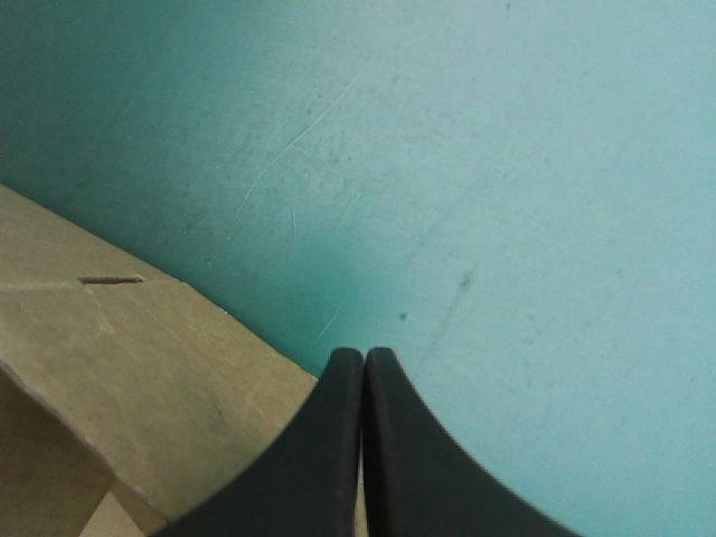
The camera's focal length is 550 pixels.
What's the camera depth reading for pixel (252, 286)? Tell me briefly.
About 28 centimeters from the camera.
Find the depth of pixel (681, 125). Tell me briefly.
That's 29 centimeters.
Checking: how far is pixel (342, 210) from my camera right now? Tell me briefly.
About 28 centimeters.
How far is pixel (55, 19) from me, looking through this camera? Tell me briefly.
I'd say 27 centimeters.
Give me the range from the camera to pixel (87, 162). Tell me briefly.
Approximately 27 centimeters.
